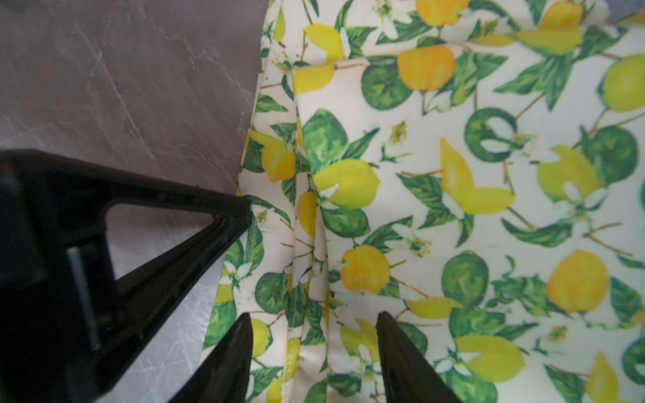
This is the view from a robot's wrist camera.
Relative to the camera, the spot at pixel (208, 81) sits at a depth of 131 millimeters.
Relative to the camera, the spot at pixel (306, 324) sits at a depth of 115 millimeters.
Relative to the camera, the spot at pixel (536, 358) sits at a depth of 98 millimeters.
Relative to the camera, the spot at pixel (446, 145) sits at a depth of 97 millimeters.
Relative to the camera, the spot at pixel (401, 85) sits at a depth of 97 millimeters.
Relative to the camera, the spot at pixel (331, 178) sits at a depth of 103 millimeters.
